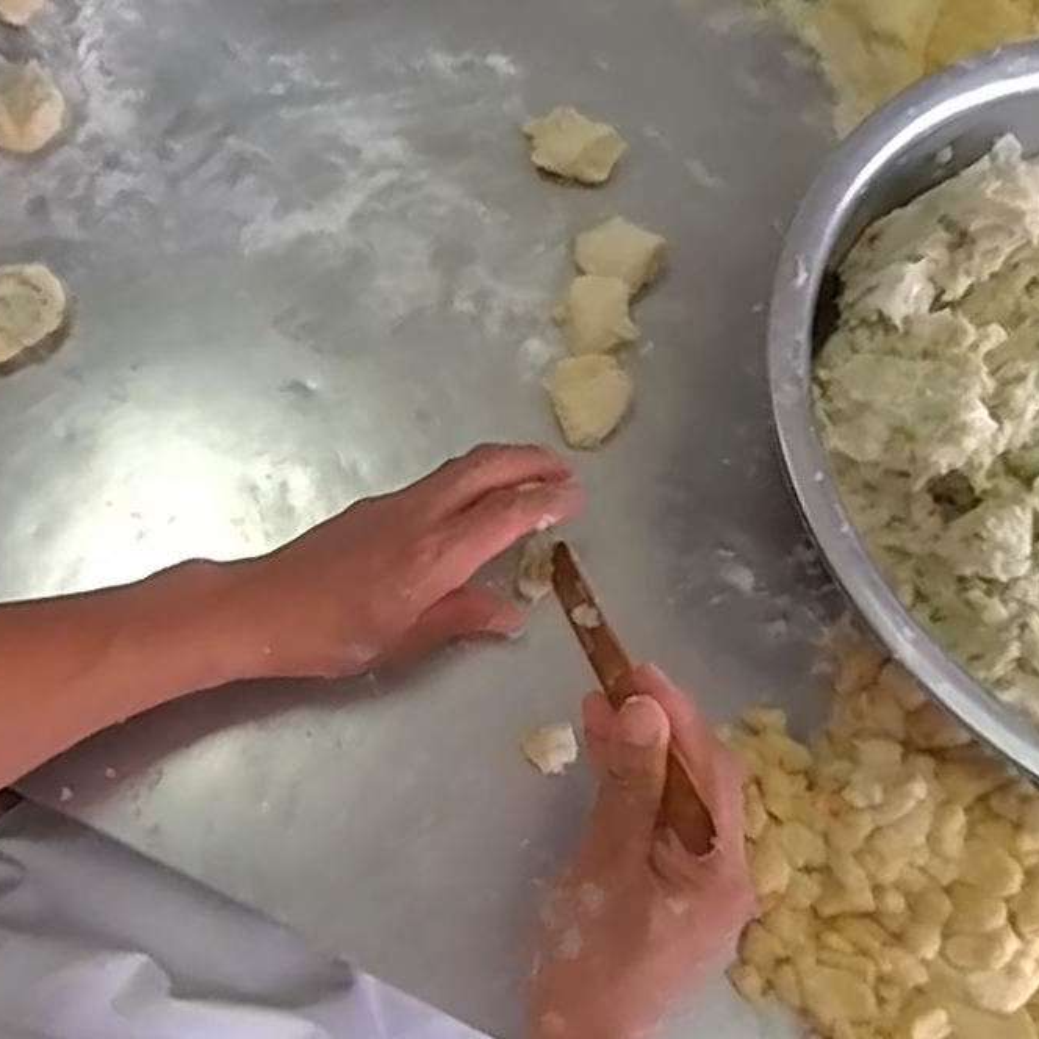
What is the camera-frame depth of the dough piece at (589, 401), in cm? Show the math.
Edge pixels: (589, 353), (589, 449)
Physical span across the line of sight ~ 5.3 cm
Apparent span = 449 - 353 = 96 px
Focal length ~ 1020 px
Distance from the camera = focal length * physical span / apparent span = 1020 * 5.3 / 96 = 56.3 cm
